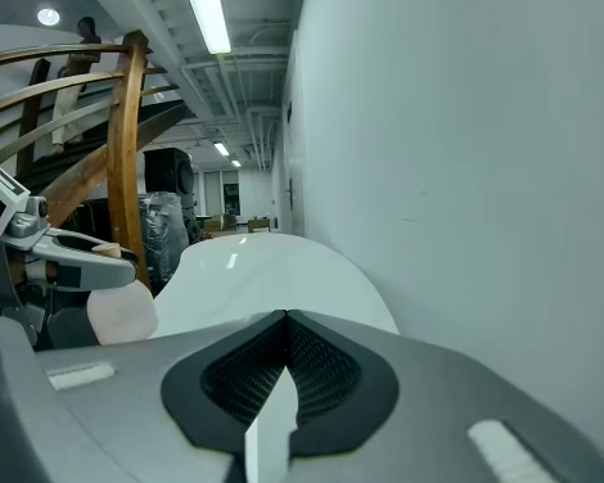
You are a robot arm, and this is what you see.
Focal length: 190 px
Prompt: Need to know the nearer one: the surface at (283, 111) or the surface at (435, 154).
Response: The surface at (435, 154)

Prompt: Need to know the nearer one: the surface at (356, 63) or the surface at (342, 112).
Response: The surface at (356, 63)

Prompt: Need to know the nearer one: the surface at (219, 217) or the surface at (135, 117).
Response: The surface at (135, 117)

